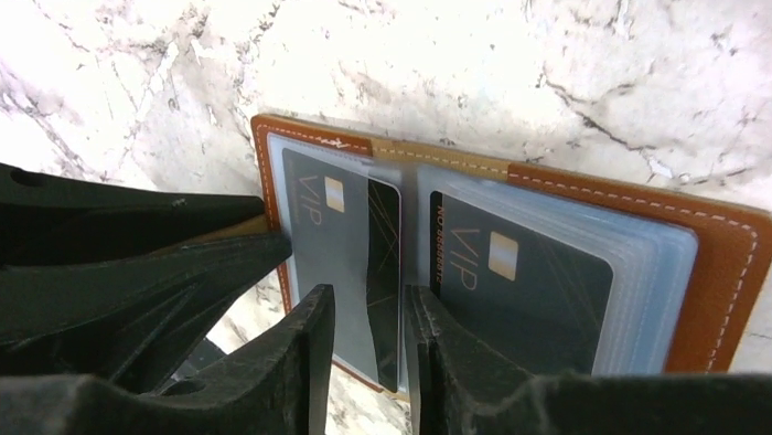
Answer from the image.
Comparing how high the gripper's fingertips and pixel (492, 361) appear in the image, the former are higher.
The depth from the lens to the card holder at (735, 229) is 97 mm.
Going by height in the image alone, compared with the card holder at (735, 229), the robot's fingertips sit lower.
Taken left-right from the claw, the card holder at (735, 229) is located 76 mm to the right.
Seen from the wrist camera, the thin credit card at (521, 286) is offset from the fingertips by 41 mm to the right.
